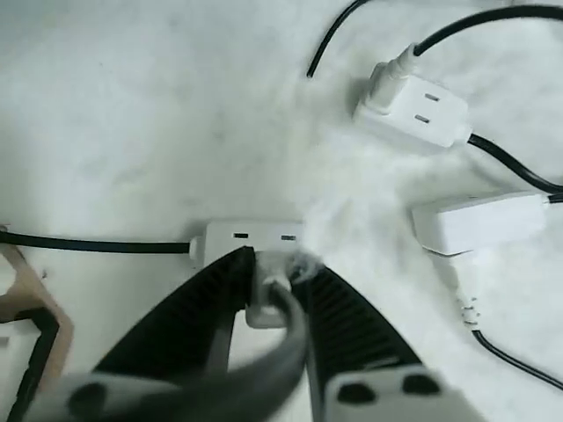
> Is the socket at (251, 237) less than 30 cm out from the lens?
Yep.
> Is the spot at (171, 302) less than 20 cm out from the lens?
Yep.
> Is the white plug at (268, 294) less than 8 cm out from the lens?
Nope.
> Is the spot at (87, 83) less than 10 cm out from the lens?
Nope.
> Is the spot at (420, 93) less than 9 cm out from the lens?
Nope.
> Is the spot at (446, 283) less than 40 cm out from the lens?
Yep.
